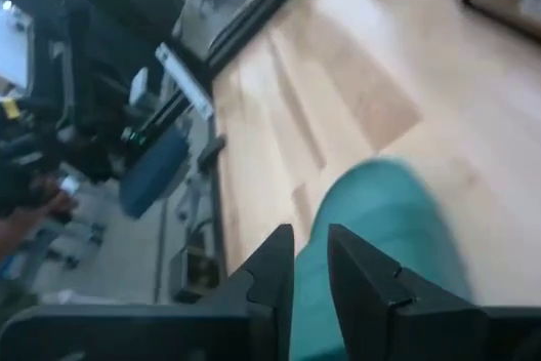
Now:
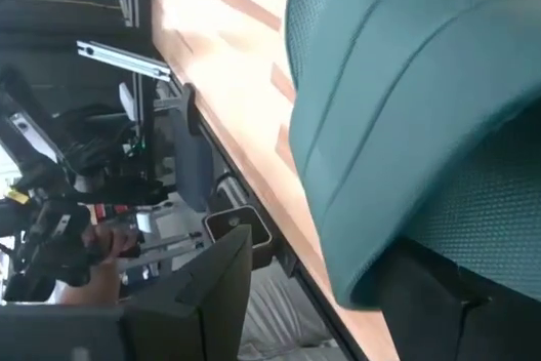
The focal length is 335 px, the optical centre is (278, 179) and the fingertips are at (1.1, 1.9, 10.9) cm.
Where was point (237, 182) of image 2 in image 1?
[213, 231]
